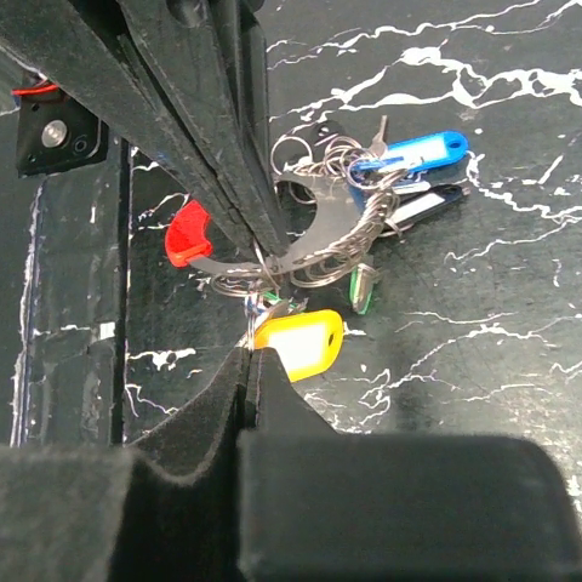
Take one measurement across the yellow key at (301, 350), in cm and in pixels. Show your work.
True span ≈ 2.1 cm
Edges: (295, 315), (307, 376)
Span in the image = sqrt((307 - 295)^2 + (376 - 315)^2) = 62 px
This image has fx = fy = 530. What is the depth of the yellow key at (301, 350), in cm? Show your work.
Depth = focal length * true span / span in the image = 530 * 2.1 / 62 = 18.0 cm
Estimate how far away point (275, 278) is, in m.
0.19
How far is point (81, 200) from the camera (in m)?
0.35
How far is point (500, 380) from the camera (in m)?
0.24
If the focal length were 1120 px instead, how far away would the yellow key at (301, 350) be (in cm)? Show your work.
Depth = focal length * true span / span in the image = 1120 * 2.1 / 62 = 37.9 cm
